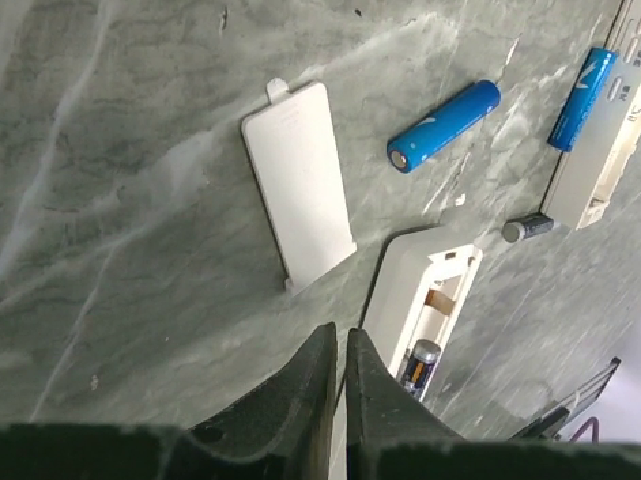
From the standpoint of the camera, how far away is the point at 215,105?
119 mm

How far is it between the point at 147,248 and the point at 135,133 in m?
0.028

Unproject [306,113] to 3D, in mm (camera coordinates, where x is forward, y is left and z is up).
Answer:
(133, 3, 31)

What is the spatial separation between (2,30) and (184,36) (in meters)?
0.031

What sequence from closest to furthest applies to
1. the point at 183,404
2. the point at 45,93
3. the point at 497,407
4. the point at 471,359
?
1. the point at 45,93
2. the point at 183,404
3. the point at 471,359
4. the point at 497,407

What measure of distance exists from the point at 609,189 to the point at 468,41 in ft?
0.462

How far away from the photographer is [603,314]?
0.507 meters

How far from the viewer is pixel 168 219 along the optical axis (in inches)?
4.95

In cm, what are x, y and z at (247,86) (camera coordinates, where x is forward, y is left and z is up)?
(12.2, 1.6, 3.4)

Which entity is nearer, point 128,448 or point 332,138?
point 128,448

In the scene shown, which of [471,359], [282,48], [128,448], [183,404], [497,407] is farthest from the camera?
[497,407]

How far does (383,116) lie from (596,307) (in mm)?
401

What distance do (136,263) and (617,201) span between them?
1.079 ft

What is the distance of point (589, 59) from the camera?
218 mm

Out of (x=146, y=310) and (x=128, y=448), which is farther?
(x=146, y=310)

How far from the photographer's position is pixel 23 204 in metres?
0.104

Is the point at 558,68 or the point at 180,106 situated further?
the point at 558,68

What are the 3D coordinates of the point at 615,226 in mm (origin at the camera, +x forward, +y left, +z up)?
(372, -215, 10)

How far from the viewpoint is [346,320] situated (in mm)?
197

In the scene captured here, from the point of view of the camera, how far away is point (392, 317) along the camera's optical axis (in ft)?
0.629

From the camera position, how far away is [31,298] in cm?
11.4

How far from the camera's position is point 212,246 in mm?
138

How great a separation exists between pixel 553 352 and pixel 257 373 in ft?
1.145
